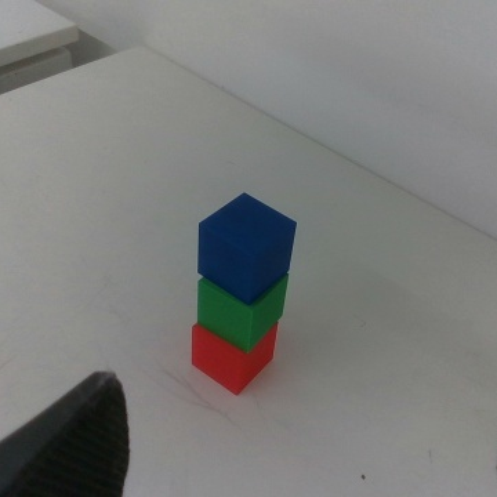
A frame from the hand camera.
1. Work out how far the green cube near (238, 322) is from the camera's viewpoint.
The camera sees the green cube near (238, 322) at a depth of 44.9 cm.
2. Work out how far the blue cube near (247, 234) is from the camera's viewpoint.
The camera sees the blue cube near (247, 234) at a depth of 41.7 cm.
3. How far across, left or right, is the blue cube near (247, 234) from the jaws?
In the left-right direction, the blue cube near (247, 234) is displaced from the claw by 3.2 cm to the left.
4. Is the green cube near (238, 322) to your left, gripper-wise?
yes
